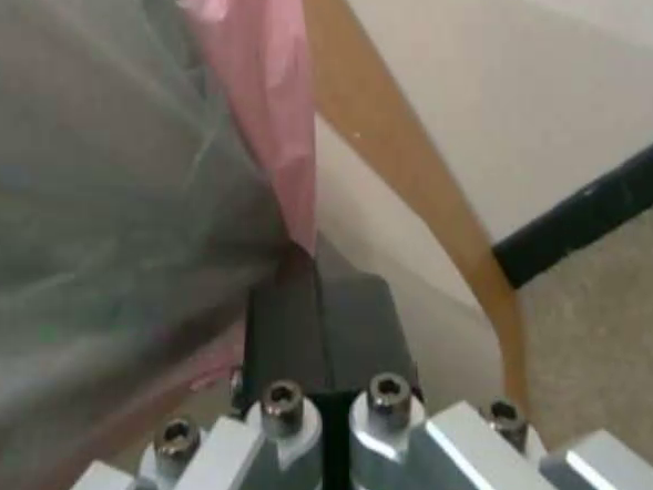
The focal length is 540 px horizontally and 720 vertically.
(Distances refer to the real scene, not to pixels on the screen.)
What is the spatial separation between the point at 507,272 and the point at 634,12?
26.8 cm

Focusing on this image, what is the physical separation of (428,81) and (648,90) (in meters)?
0.229

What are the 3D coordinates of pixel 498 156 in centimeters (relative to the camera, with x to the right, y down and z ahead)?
(20.5, -8.1, 67.4)

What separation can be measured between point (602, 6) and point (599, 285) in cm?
22.4

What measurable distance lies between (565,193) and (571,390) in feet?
0.631

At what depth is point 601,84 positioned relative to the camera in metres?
0.616

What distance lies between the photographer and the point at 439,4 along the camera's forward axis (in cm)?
61.1

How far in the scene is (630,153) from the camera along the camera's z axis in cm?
64.2

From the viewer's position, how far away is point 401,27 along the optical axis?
62.9cm

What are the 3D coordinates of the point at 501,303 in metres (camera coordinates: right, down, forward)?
(0.206, 0.051, 0.670)

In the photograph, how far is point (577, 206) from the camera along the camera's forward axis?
68.1 cm

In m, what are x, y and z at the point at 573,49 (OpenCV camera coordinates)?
(0.265, -0.160, 0.605)

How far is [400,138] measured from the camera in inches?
23.63

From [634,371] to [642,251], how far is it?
0.121 metres

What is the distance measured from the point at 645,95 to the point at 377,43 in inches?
11.44

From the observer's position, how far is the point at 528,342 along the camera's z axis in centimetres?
65.4

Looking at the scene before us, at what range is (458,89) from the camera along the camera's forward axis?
648mm

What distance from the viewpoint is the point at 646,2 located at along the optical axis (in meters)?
0.573
